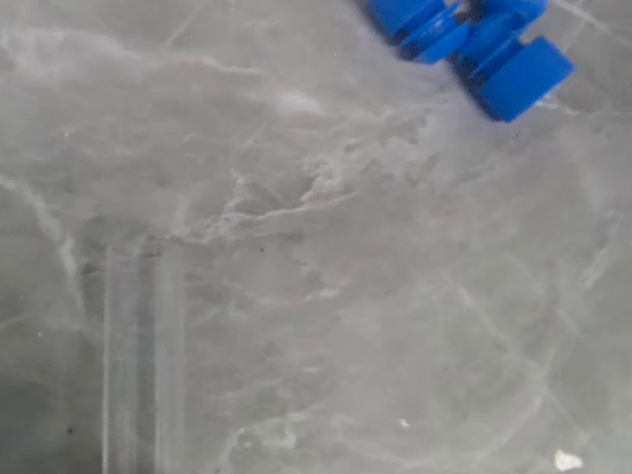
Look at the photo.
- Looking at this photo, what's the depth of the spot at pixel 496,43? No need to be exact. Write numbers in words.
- One hundred thirty-four millimetres.
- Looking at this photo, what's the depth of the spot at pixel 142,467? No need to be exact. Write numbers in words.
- Ninety-eight millimetres.
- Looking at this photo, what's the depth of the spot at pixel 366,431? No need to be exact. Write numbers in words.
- One hundred sixteen millimetres.
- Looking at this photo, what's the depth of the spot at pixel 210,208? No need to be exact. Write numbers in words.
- One hundred thirteen millimetres.
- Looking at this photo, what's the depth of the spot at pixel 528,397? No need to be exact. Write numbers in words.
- One hundred thirty-two millimetres.
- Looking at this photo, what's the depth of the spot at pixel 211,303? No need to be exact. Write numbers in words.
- One hundred nine millimetres.
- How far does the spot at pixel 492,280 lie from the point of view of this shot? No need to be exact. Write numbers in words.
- One hundred thirty-four millimetres.
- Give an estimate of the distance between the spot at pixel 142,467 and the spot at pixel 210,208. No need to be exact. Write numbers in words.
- Fifty-one millimetres.
